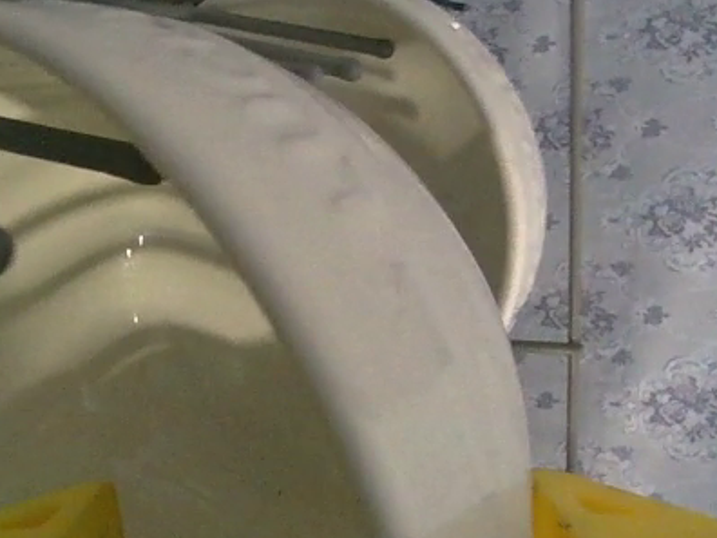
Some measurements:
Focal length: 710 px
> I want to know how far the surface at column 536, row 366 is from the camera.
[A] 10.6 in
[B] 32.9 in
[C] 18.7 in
C
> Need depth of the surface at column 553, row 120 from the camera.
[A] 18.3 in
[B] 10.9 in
A
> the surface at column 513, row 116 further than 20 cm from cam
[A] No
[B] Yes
A
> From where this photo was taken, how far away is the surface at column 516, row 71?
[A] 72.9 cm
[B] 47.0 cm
B
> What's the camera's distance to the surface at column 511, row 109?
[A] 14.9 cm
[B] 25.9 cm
A
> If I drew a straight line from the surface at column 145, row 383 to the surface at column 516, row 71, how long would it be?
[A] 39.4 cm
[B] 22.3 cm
A
